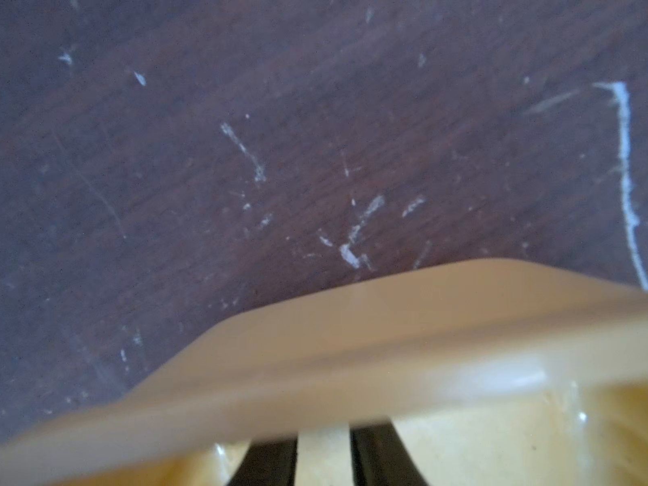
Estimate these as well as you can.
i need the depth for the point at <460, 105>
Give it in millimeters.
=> 83 mm
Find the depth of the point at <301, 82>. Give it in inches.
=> 3.3 in
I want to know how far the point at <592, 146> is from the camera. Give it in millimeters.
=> 83 mm
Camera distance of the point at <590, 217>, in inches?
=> 3.4 in
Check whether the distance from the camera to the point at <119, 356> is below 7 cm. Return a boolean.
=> False
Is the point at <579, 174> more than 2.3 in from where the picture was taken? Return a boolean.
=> True
